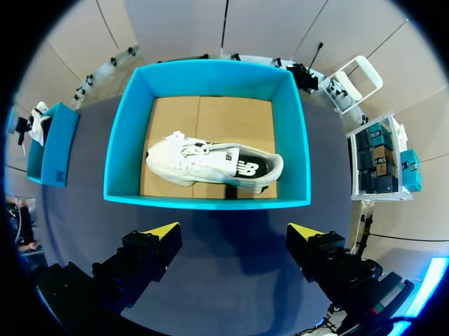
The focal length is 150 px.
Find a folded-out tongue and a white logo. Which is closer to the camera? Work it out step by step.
Folded-out tongue: pixel (223, 160), depth ≈ 25.6 cm
White logo: pixel (248, 168), depth ≈ 32.1 cm
Depths: 25.6 < 32.1
Answer: folded-out tongue
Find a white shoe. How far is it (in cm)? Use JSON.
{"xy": [183, 160], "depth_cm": 26.4}
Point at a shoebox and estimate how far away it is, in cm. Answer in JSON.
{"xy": [192, 82], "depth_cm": 31.5}
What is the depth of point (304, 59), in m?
1.227
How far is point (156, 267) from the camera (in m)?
0.061
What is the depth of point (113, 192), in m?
0.209
